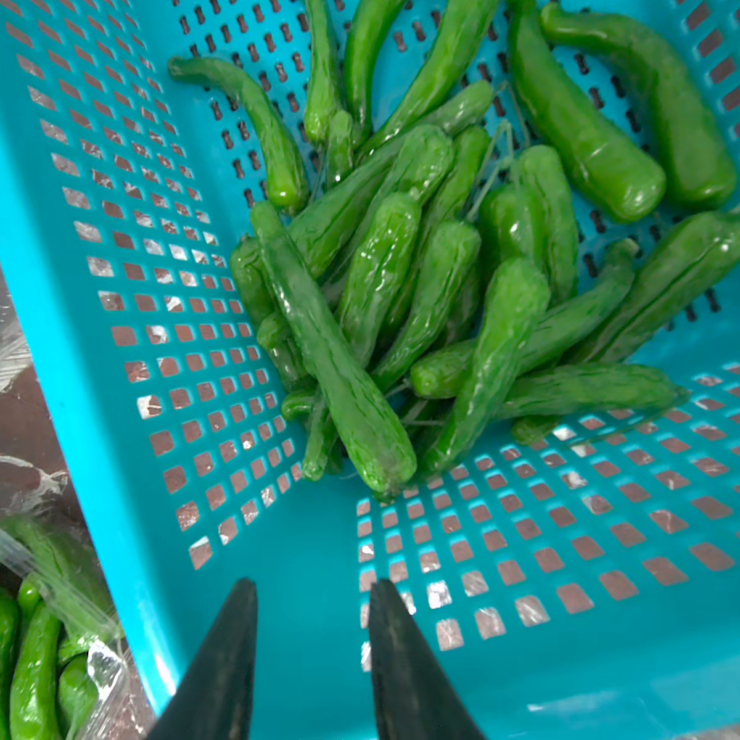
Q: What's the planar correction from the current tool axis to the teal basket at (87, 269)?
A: 6.7 centimeters to the left and 5.6 centimeters up.
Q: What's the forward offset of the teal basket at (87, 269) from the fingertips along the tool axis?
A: Roughly 5.7 centimeters.
